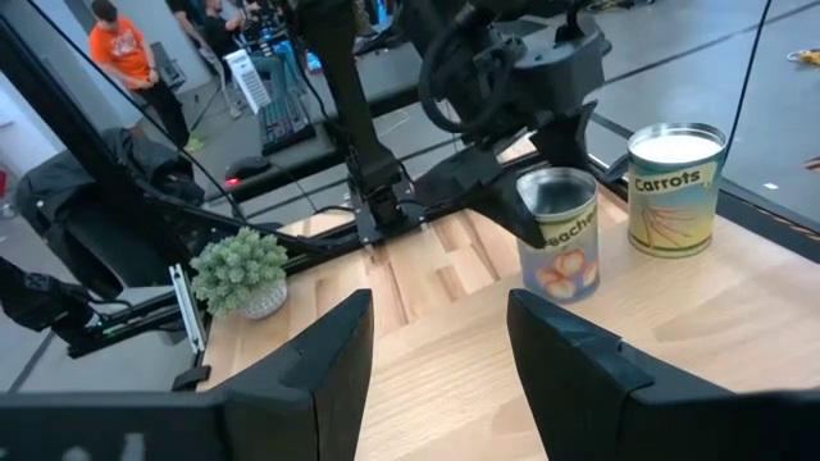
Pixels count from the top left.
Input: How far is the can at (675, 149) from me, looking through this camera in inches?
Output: Around 12.9 inches.
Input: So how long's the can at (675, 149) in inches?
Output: Around 4.5 inches.
